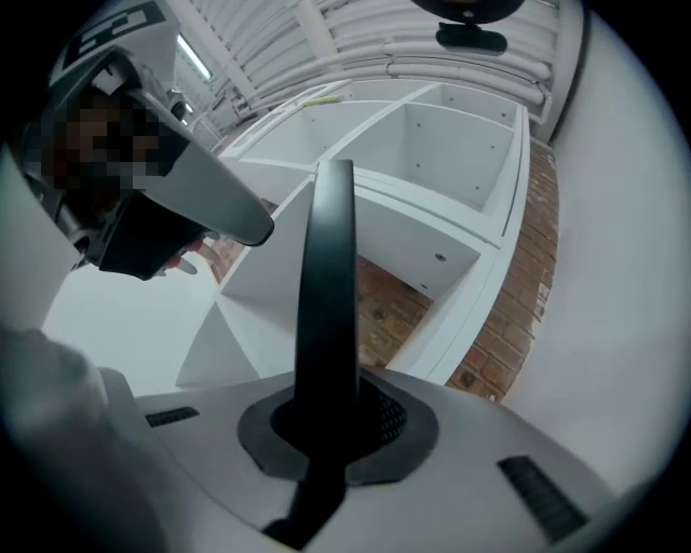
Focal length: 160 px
Between the spot at pixel x=272, y=142 and the spot at pixel x=295, y=175, the object deeper in the scene is the spot at pixel x=272, y=142.
The distance from the camera to the spot at pixel x=477, y=378 is 31.4 centimetres.
The spot at pixel x=449, y=232 lies at roughly 14.3 centimetres from the camera.
